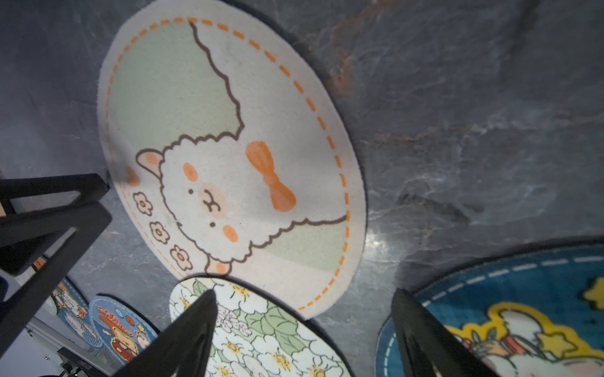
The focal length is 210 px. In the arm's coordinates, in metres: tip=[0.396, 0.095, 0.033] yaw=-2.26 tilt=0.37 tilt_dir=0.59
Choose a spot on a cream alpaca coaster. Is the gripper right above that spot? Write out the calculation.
Cream alpaca coaster: pixel (229, 153)
Spot straight below the gripper: (316, 272)
Error right in the picture: about -0.047 m
Error up in the picture: about 0.057 m
Picture right, in the arm's axes = (cos(yaw), sin(yaw)) = (cos(-2.26), sin(-2.26)) = (-0.636, -0.772)
Picture up, in the arm's axes = (-sin(yaw), cos(yaw)) = (0.772, -0.636)
Move = error right * picture right + error up * picture up = -0.047 * (-0.636, -0.772) + 0.057 * (0.772, -0.636) = (0.074, 0.000) m
Target = tip + move = (0.396, 0.095) + (0.074, 0.000) = (0.470, 0.095) m
Distance to move = sqrt(0.074^2 + 0.000^2) = 0.074 m
Lined up (within 0.02 m)? 0.074 >= 0.02, so no
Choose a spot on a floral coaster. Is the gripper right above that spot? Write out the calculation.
Floral coaster: pixel (263, 342)
Spot straight below the gripper: (316, 272)
Error right in the picture: about -0.039 m
Error up in the picture: about -0.072 m
Picture right, in the arm's axes = (cos(yaw), sin(yaw)) = (cos(-2.26), sin(-2.26)) = (-0.636, -0.772)
Picture up, in the arm's axes = (-sin(yaw), cos(yaw)) = (0.772, -0.636)
Move = error right * picture right + error up * picture up = -0.039 * (-0.636, -0.772) + (-0.072) * (0.772, -0.636) = (-0.031, 0.076) m
Target = tip + move = (0.396, 0.095) + (-0.031, 0.076) = (0.365, 0.171) m
Distance to move = sqrt((-0.031)^2 + 0.076^2) = 0.082 m
Lined up (within 0.02 m)? 0.082 >= 0.02, so no
